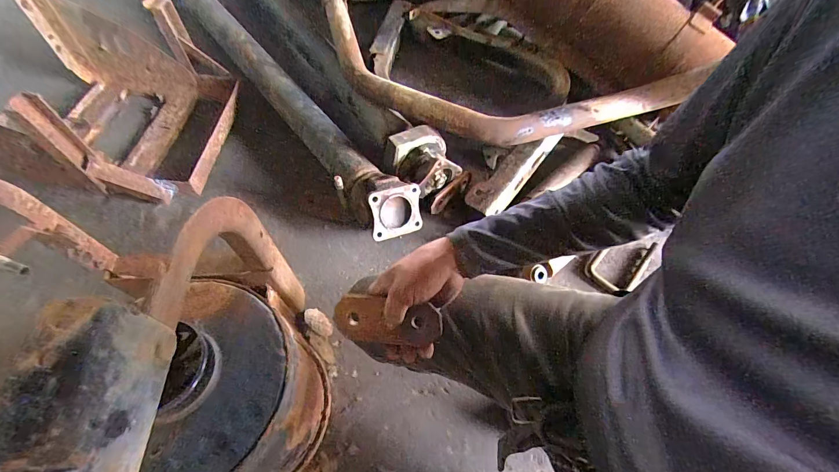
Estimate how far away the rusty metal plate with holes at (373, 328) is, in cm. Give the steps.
Endpoints: (333, 316), (443, 326)
Real span ≈ 14.0 cm
Span in pixels = √((443 − 333)² + (326 − 316)²) = 110 px
Focal length ≈ 370 px
Distance = focal length × real span ÷ span in pixels = 370 × 14.0 ÷ 110 = 47.1 cm
